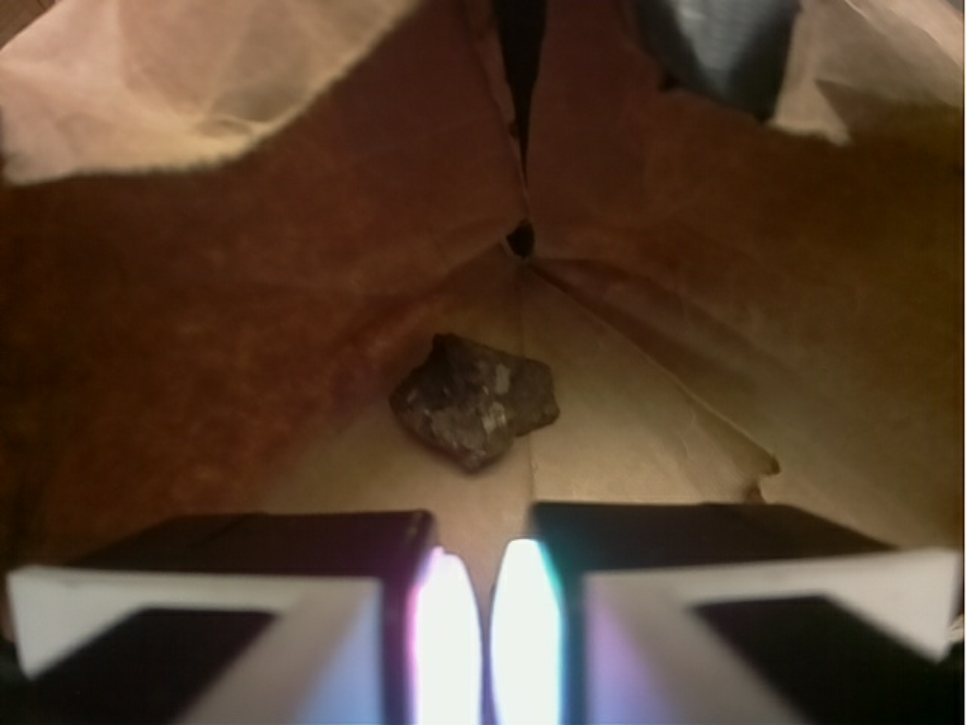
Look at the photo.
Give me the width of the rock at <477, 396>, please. Approx. 3cm
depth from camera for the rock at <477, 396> Approx. 13cm
